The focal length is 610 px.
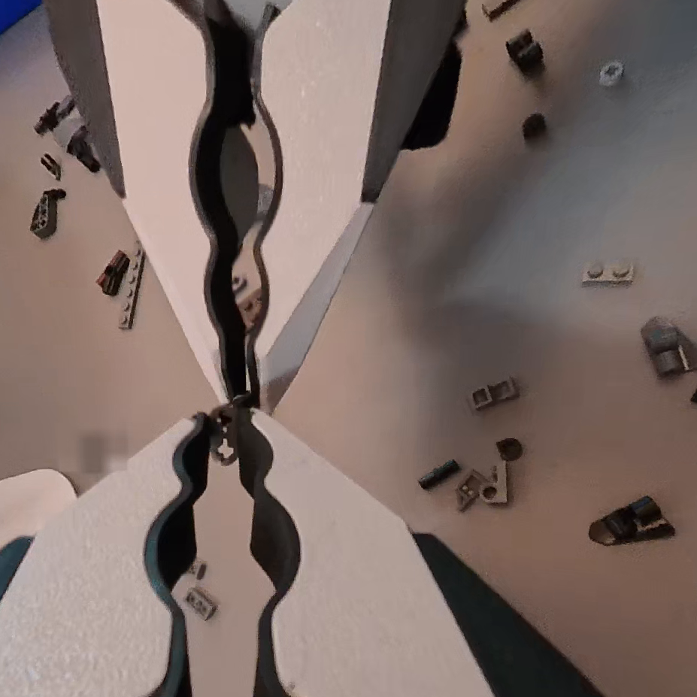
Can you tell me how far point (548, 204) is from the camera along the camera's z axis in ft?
0.920

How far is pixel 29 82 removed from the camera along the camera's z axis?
43.7cm

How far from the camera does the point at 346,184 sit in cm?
14.6

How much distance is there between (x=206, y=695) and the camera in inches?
9.62

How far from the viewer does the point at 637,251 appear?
262mm

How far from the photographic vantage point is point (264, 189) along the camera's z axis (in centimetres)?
33.3
